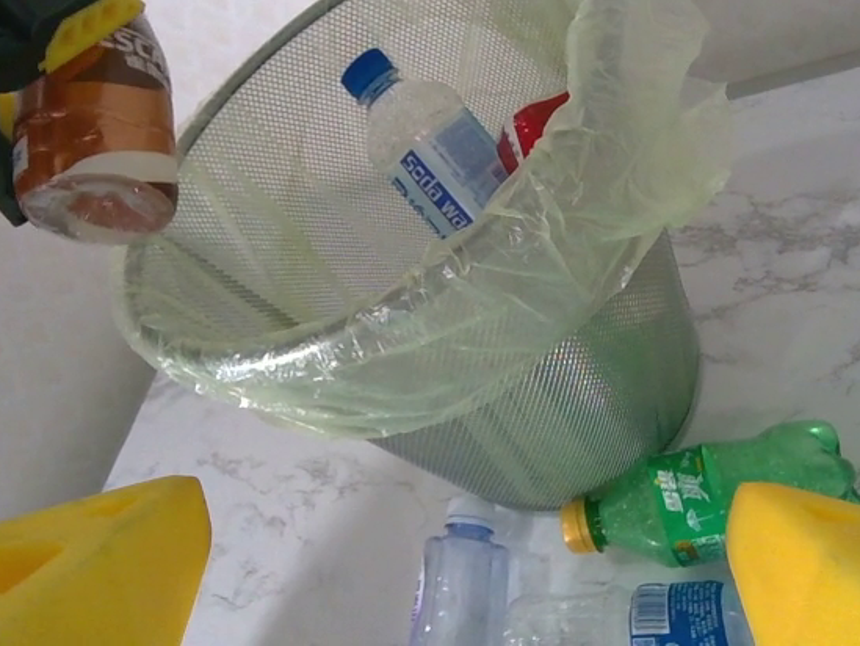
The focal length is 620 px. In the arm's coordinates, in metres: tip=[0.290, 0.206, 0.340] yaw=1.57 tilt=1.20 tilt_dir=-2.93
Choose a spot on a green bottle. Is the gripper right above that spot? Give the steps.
Green bottle: at (701, 494)
Where the gripper would land: below the picture
Error right in the picture: about -0.002 m
Error up in the picture: about 0.093 m
Picture right, in the arm's axes = (cos(yaw), sin(yaw)) = (cos(1.57), sin(1.57)) = (0.001, 1.000)
Picture up, in the arm's axes = (-sin(yaw), cos(yaw)) = (-1.000, 0.001)
Move = error right * picture right + error up * picture up = -0.002 * (0.001, 1.000) + 0.093 * (-1.000, 0.001) = (-0.093, -0.002) m
New position = tip + move = (0.290, 0.206) + (-0.093, -0.002) = (0.197, 0.204) m
Distance to move = sqrt((-0.093)^2 + (-0.002)^2) = 0.093 m
Lined up (within 0.02 m)? 0.093 >= 0.02, so no
